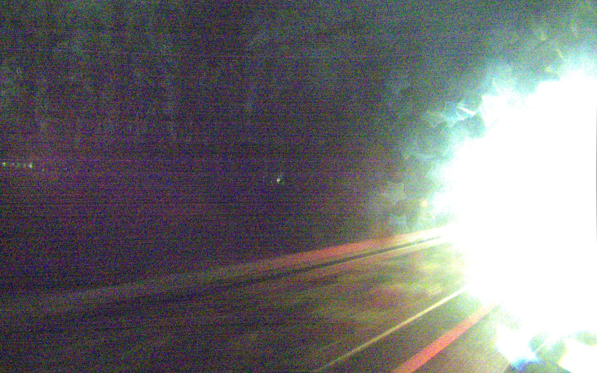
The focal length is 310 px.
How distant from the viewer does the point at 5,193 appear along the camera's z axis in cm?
2867

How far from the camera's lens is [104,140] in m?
12.5

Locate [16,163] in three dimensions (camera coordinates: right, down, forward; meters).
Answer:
(-26.45, -1.82, 29.31)

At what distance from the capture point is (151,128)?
52811 millimetres

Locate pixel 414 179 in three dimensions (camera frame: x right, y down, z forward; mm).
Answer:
(4506, -109, 11562)

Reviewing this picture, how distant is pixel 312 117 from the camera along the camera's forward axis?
11.2 metres

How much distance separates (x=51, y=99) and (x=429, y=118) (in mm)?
47176

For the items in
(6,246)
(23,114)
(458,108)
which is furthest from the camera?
(458,108)

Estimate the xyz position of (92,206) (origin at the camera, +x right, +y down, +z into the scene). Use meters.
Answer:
(-3.68, 0.42, 5.61)

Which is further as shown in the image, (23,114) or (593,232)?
(23,114)

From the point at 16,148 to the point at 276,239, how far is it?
26.3m

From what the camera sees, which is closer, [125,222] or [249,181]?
[125,222]

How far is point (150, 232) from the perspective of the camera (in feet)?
19.5

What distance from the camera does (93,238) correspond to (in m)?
5.95

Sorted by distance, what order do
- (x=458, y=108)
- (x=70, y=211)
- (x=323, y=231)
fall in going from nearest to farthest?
(x=70, y=211) → (x=323, y=231) → (x=458, y=108)

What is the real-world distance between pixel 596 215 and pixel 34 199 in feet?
125

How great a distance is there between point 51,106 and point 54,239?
2869 cm

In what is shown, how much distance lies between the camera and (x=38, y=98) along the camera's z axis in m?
27.1

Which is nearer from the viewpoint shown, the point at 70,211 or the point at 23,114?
the point at 70,211

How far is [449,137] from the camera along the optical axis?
167 ft

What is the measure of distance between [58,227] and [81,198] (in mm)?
938

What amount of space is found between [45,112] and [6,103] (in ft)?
17.3

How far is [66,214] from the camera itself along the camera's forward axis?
5.20 m
